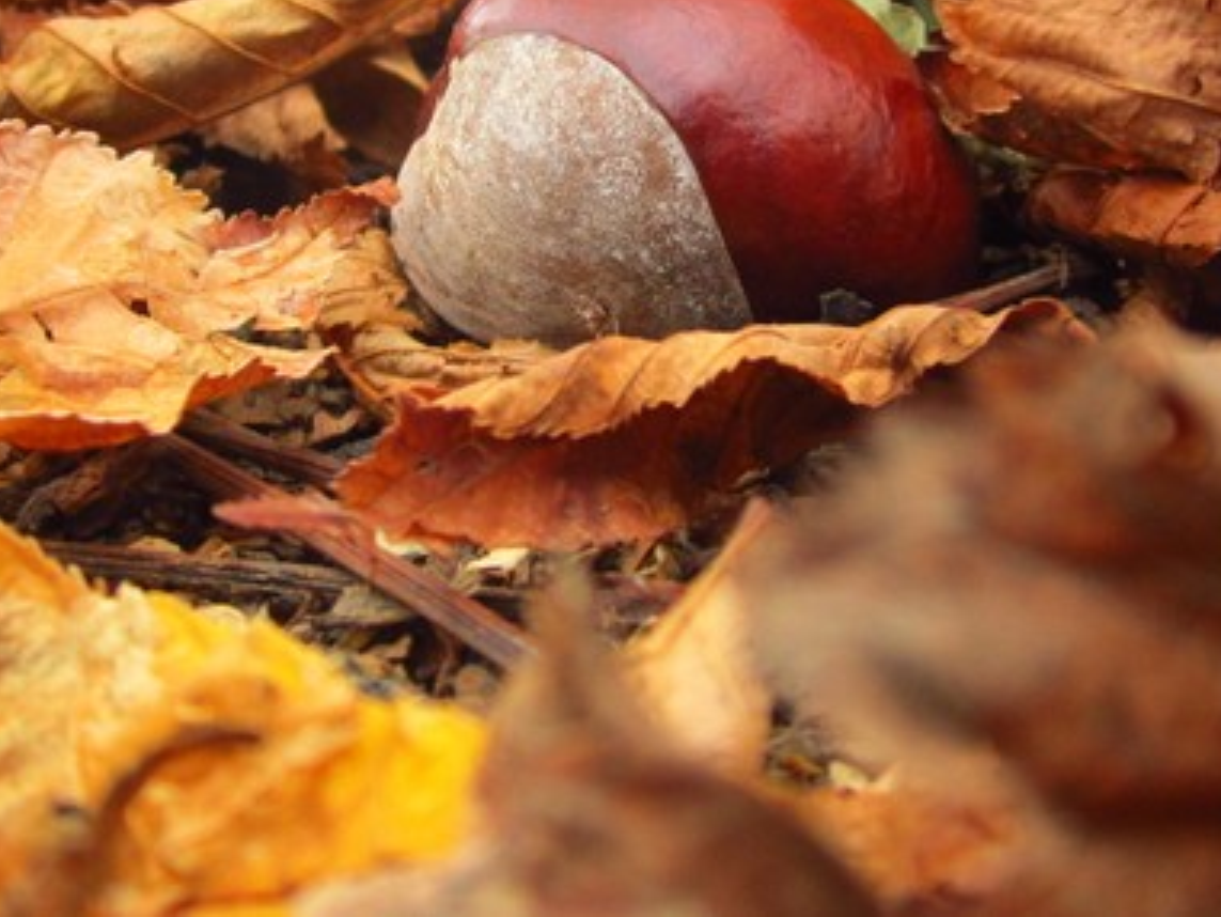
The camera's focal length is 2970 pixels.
The chestnut at (x=674, y=152) lies at roughly 16.7 cm from the camera.
The curled leaf at (x=648, y=424) lies at roughly 15.4 cm from the camera.
